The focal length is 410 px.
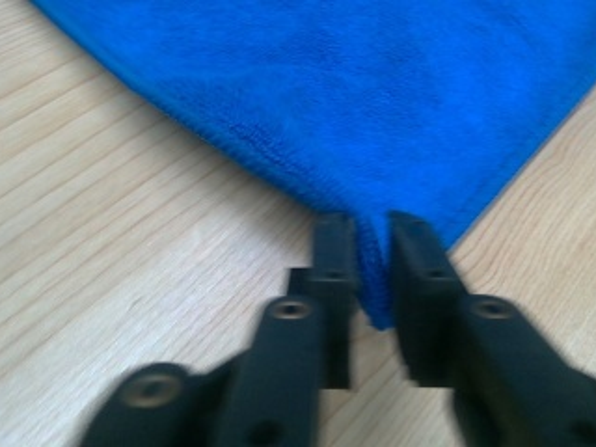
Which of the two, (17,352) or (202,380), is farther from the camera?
(17,352)

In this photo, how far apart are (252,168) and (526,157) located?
0.099 m

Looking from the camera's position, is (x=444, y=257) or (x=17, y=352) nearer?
(x=444, y=257)

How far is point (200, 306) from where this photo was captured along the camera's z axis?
118 millimetres

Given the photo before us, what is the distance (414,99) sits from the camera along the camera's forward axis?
14.0cm

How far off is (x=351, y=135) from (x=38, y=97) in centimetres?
10.5

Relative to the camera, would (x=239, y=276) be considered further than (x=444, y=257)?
Yes

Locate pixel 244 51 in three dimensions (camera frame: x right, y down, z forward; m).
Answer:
(-0.018, -0.060, 0.141)

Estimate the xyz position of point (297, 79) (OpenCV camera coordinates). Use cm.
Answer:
(0.0, -4.9, 13.7)

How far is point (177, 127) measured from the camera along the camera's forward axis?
0.451ft

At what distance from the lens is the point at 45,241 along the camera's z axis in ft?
0.400

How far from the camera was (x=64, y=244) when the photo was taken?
0.400ft

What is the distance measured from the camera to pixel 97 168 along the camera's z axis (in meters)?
0.132

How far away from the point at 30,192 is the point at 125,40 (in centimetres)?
5.8

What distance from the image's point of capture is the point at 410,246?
8.4 cm

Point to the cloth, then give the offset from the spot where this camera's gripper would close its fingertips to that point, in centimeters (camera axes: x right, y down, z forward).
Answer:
[369,112], offset (0.6, -4.4, 2.1)

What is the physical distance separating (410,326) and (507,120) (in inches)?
4.16

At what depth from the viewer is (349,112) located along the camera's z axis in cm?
13.2
